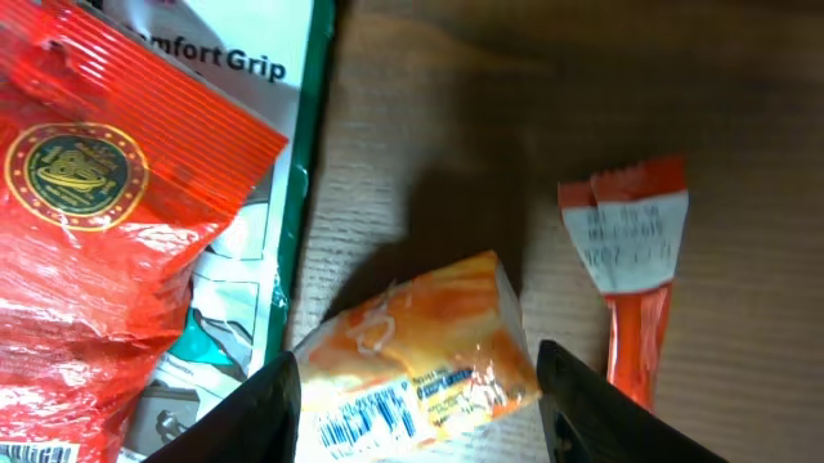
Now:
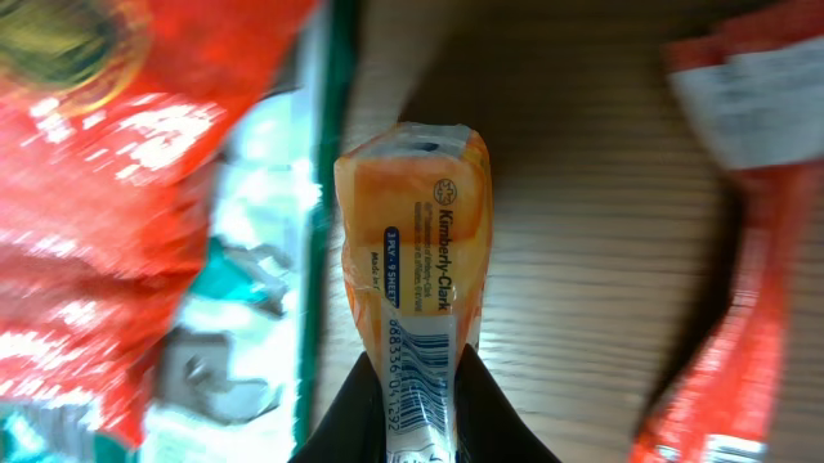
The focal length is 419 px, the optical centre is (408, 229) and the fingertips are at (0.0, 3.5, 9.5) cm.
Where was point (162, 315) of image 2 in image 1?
[143, 373]
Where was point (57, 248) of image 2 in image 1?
[63, 317]
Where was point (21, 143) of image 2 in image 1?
[45, 246]
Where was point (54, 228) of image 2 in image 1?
[63, 303]
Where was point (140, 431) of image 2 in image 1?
out of view
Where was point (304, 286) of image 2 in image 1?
[265, 354]
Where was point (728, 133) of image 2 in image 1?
[594, 262]
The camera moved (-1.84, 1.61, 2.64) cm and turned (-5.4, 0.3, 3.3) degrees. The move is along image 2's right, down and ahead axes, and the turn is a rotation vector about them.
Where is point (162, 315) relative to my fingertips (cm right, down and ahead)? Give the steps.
Same point in image 1: (143, 373)
Lens distortion: small
Corrected for the turn = (143, 373) rotated by (5.4, -0.3, -3.3) degrees = (155, 345)
Shift in y = 345 − 315 = 30 px
Pixels from centre = 345 − 229 = 116 px
Depth = (focal length × move down − pixels from centre × move ahead) ÷ shift = (419 × 1.61 − 116 × 2.64) ÷ 30 = (674.59 − 306.24) ÷ 30 = 368.35 ÷ 30 = 12.3 cm
Right of the camera = (x − centre x) × depth ÷ focal length = (162 − 408) × 12.3 ÷ 419 = -7.2 cm
Down from the camera = (y − centre y) × depth ÷ focal length = (315 − 229) × 12.3 ÷ 419 = 2.5 cm
From the fingertips = (right, down, depth) − fingertips = (-7.2, 2.5, 12.3) − (0.0, 3.5, 9.5) = (-7.2, -1.0, 2.8) cm
Between the fingers? no
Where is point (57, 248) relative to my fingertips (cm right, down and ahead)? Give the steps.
Same point in image 1: (63, 317)
Lens distortion: small
Corrected for the turn = (63, 317) rotated by (5.4, -0.3, -3.3) degrees = (70, 296)
Shift in y = 296 − 248 = 48 px
Pixels from centre = 296 − 229 = 67 px
Depth = (focal length × move down − pixels from centre × move ahead) ÷ shift = (419 × 1.61 − 67 × 2.64) ÷ 48 = (674.59 − 176.88) ÷ 48 = 497.71 ÷ 48 = 10.4 cm
Right of the camera = (x − centre x) × depth ÷ focal length = (57 − 408) × 10.4 ÷ 419 = -8.7 cm
Down from the camera = (y − centre y) × depth ÷ focal length = (248 − 229) × 10.4 ÷ 419 = 0.5 cm
From the fingertips = (right, down, depth) − fingertips = (-8.7, 0.5, 10.4) − (0.0, 3.5, 9.5) = (-8.7, -3.0, 0.9) cm
Between the fingers? no
